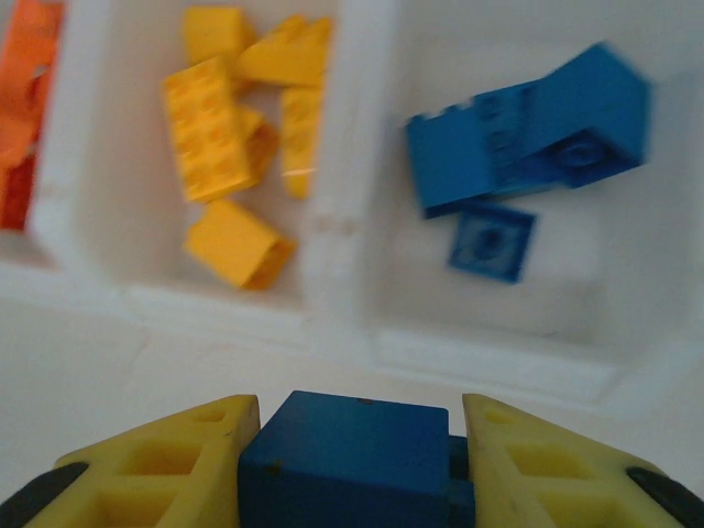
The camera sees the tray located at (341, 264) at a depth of 5.8 inches.
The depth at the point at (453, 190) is 7.3 inches.
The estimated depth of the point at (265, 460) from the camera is 2.9 inches.
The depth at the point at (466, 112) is 7.4 inches.
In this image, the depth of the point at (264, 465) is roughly 2.8 inches.
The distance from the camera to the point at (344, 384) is 8.8 inches.
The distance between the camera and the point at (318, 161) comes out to 6.0 inches.
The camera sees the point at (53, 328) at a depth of 10.5 inches.
